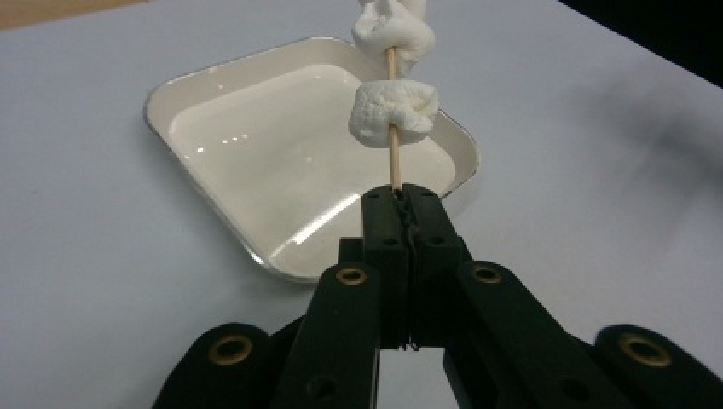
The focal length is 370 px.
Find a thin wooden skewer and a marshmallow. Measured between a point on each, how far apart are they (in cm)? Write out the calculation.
Thin wooden skewer: pixel (389, 51), depth ≈ 11.6 cm
Marshmallow: pixel (398, 103), depth ≈ 9.7 cm
Gap in the image plane ≈ 2.2 cm
Depth gap = 11.6 − 9.7 = 1.9 cm
Distance = √(gap in the image plane² + depth gap²) = √(2.2² + 1.9²) = 2.9 cm
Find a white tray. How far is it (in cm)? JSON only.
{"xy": [248, 118], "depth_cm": 22.8}
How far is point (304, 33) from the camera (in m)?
0.295
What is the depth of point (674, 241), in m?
0.239
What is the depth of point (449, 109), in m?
0.272
